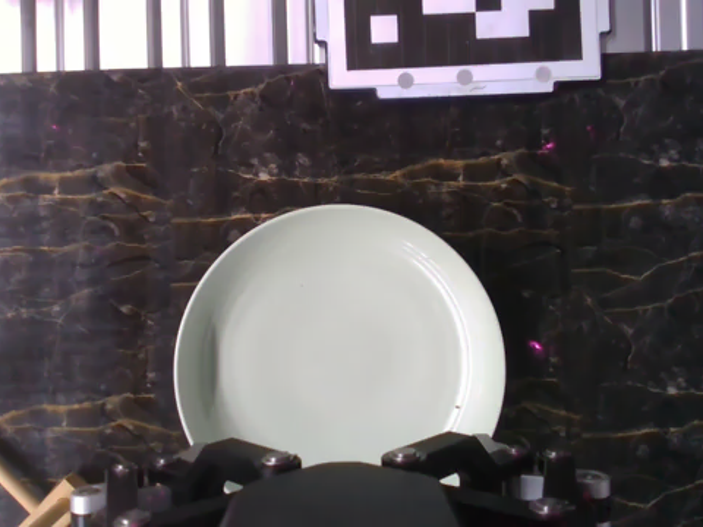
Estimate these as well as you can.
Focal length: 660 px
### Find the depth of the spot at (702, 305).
~42.4 centimeters

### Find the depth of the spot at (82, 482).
~41.2 centimeters

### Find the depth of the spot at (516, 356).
~42.3 centimeters

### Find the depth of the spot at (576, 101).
~42.2 centimeters

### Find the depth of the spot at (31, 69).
~41.8 centimeters

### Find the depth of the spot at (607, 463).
~42.4 centimeters

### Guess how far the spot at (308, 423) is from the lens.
~41.7 centimeters

